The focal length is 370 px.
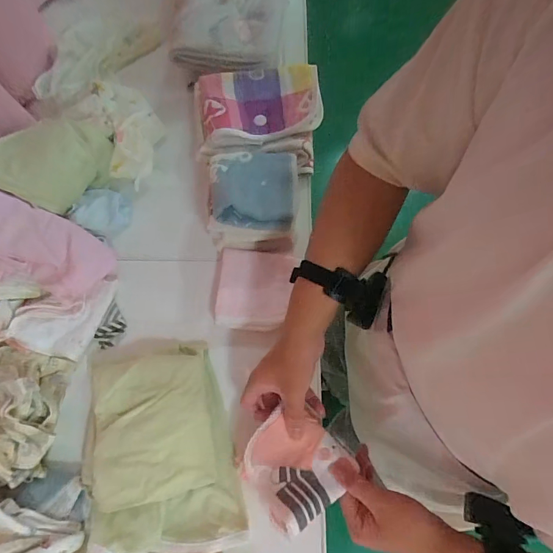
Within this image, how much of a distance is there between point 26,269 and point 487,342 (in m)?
0.58

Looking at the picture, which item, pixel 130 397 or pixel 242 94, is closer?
pixel 130 397

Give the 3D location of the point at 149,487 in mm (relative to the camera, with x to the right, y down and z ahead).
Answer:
(-161, 265, 456)

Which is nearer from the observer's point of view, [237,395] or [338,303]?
[338,303]

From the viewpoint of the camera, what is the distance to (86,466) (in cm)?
47.1

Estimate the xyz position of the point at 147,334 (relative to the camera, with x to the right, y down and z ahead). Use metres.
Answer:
(-0.199, 0.089, 0.559)

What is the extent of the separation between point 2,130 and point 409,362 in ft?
2.28

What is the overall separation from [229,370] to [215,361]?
1.03 inches

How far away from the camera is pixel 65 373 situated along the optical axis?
534 millimetres

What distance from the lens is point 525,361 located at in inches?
9.49

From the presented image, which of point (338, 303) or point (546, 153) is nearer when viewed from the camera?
point (546, 153)

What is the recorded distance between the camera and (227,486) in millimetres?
486

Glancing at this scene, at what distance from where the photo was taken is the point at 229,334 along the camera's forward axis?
0.55m

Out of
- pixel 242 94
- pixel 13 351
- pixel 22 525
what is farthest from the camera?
pixel 242 94

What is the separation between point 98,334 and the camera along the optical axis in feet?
1.81

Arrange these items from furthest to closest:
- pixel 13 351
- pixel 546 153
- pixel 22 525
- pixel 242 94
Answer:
pixel 242 94
pixel 13 351
pixel 22 525
pixel 546 153

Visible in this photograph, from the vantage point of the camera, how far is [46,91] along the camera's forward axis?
0.71 m

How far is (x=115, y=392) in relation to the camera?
489mm

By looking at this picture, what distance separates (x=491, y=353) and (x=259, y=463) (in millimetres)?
309

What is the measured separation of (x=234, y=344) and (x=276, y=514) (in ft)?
0.74

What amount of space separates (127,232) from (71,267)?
0.10m

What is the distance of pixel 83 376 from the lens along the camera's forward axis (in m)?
0.54

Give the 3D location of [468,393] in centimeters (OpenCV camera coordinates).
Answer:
(15.5, 9.6, 30.3)
